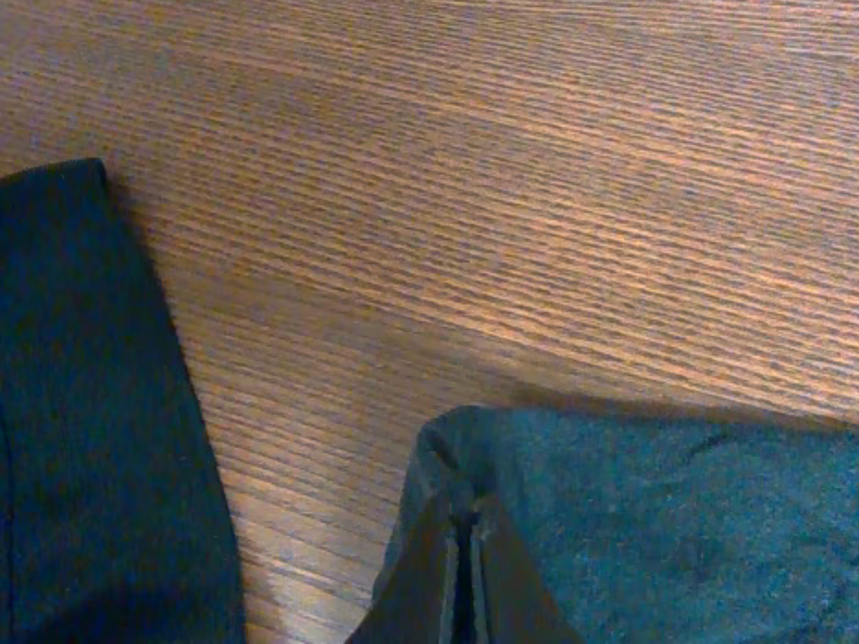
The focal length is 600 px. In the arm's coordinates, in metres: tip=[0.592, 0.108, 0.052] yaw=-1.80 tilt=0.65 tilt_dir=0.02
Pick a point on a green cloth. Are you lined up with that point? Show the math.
Green cloth: at (59, 542)
Where the gripper would land, going straight down: (504, 490)
Error right in the image ≈ -0.112 m
Error up in the image ≈ -0.015 m
Image right, in the arm's axes = (cos(yaw), sin(yaw)) = (cos(-1.80), sin(-1.80)) = (-0.227, -0.974)
Image up, in the arm's axes = (-sin(yaw), cos(yaw)) = (0.974, -0.227)
Move = error right * image right + error up * image up = -0.112 * (-0.227, -0.974) + (-0.015) * (0.974, -0.227) = (0.011, 0.112) m
New position = tip + move = (0.592, 0.108) + (0.011, 0.112) = (0.603, 0.220) m
Length of the move = sqrt(0.011^2 + 0.112^2) = 0.113 m
Lined up (within 0.02 m)? 0.113 >= 0.02, so no
